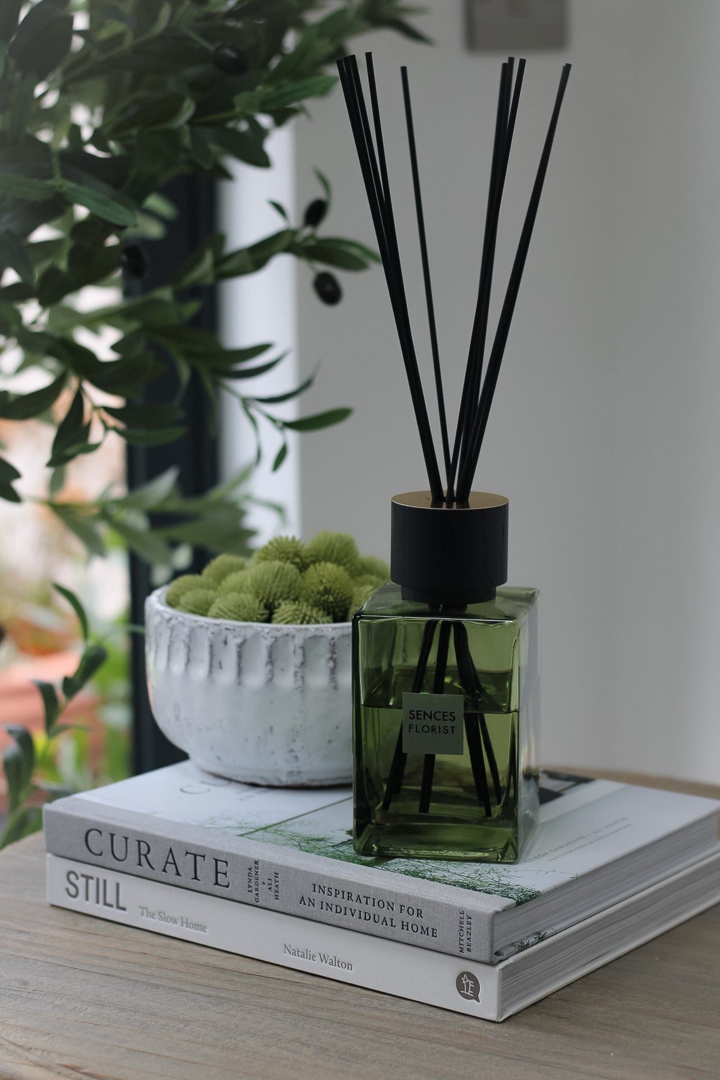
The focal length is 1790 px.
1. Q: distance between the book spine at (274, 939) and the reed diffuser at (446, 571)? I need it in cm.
20.8
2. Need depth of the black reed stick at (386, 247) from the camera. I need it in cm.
89.6
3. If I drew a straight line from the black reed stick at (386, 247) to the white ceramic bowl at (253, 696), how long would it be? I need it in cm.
26.2
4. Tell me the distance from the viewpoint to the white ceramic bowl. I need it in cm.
99.2
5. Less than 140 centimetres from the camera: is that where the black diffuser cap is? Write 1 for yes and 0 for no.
1
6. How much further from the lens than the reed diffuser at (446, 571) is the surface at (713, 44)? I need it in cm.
57.5
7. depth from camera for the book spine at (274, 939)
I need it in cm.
91.1
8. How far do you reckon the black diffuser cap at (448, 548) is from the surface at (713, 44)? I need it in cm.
74.8
